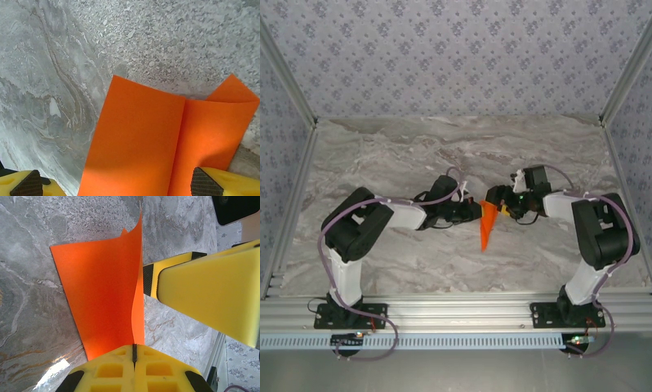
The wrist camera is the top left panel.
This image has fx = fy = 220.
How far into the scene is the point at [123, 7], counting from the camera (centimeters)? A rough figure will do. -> 12 centimeters
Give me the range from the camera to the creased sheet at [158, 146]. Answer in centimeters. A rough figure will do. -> 9 centimeters
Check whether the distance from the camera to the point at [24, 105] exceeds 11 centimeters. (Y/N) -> Y
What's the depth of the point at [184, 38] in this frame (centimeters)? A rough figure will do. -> 10 centimeters
